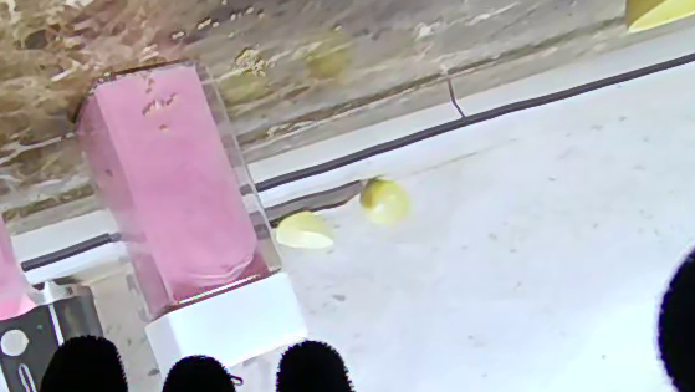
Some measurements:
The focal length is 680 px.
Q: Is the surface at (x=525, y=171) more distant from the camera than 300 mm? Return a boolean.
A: true
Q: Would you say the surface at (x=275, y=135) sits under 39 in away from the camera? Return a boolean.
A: true
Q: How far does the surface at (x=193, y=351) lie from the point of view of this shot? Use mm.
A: roughly 275 mm
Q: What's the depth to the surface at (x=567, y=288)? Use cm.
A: roughly 59.8 cm
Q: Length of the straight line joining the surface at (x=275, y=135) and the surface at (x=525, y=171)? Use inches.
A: roughly 9.5 in
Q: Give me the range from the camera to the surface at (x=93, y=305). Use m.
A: roughly 0.496 m
